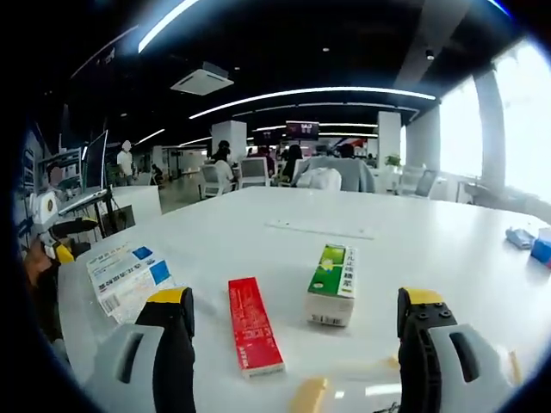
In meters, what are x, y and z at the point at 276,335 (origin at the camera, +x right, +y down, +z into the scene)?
(-0.019, 0.144, 0.172)

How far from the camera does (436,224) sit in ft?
1.567

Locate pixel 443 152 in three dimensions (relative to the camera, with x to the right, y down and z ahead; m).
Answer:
(3.571, -1.355, 3.082)

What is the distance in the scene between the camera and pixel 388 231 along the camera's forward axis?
45.7 cm

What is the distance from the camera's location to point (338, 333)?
0.172 metres

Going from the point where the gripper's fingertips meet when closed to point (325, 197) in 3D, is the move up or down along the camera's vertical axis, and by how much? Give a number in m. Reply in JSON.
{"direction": "up", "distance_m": 0.113}

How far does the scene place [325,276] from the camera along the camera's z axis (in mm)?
199

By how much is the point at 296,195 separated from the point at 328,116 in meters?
5.312

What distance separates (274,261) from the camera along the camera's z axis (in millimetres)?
333

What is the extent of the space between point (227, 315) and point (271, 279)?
100 mm

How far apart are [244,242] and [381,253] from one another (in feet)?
1.003

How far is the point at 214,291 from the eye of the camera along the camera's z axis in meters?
0.241

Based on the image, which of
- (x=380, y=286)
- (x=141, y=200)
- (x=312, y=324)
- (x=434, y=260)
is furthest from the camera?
(x=141, y=200)

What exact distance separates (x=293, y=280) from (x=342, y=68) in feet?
13.292

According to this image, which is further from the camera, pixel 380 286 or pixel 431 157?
pixel 431 157

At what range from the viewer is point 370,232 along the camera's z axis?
0.452m

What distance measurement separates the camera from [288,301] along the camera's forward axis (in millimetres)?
230

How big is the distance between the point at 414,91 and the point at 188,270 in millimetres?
5294

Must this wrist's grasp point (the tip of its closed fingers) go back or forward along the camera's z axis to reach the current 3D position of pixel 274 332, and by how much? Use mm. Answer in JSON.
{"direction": "forward", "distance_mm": 50}

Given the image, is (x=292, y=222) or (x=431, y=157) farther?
(x=431, y=157)

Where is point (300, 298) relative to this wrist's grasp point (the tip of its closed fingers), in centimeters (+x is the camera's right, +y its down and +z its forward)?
(-0.2, 7.0, 10.7)

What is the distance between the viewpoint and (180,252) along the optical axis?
0.343m

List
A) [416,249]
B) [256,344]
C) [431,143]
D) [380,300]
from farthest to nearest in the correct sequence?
[431,143] → [416,249] → [380,300] → [256,344]

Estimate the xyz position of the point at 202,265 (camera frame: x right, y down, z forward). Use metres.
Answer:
(-0.172, 0.106, 0.306)

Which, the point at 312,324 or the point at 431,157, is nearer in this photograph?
the point at 312,324

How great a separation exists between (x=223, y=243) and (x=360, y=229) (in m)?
0.356

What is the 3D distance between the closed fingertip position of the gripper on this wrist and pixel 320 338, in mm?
100
